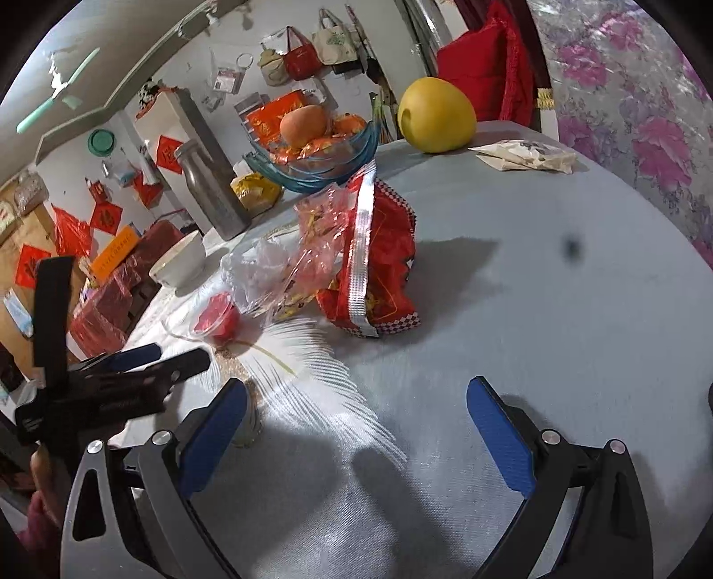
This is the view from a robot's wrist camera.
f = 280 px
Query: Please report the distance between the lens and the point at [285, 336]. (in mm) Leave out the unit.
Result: 207
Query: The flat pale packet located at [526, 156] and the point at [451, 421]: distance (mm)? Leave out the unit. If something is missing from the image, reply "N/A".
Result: 308
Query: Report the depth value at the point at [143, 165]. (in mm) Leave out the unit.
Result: 1870
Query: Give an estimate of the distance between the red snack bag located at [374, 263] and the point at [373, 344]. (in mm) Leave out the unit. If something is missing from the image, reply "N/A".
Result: 50
